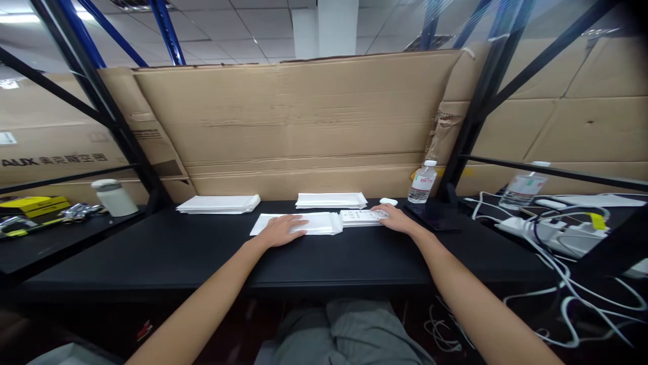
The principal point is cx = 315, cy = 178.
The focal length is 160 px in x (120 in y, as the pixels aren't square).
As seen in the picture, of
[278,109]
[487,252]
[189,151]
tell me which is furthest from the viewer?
[189,151]

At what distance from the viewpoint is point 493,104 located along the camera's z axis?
1.485 feet

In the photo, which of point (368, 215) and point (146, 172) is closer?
point (368, 215)

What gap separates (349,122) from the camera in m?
0.529

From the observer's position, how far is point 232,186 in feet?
2.098

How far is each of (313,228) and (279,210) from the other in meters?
0.171

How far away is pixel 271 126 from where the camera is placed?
530 mm

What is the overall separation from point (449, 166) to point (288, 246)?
664 mm

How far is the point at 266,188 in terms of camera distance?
642mm

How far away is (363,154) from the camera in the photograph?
0.582 meters

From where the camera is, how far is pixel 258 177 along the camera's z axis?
0.627 m

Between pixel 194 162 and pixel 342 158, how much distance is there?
0.562 meters

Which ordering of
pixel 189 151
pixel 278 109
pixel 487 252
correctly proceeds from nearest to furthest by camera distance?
1. pixel 487 252
2. pixel 278 109
3. pixel 189 151

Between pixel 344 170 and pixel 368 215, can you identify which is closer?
pixel 368 215

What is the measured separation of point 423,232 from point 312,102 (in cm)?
55.5

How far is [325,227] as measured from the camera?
17.49 inches

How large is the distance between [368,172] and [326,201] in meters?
0.226

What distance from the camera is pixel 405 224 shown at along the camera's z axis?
1.222 feet

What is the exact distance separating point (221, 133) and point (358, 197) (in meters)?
0.571

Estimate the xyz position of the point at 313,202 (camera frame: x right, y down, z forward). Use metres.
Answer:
(-0.007, 0.115, 0.570)

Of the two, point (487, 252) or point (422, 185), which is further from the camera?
point (422, 185)

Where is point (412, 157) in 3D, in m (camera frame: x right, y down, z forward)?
(0.367, -0.105, 0.592)

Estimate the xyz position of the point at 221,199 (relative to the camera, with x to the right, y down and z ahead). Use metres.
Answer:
(-0.353, 0.100, 0.587)
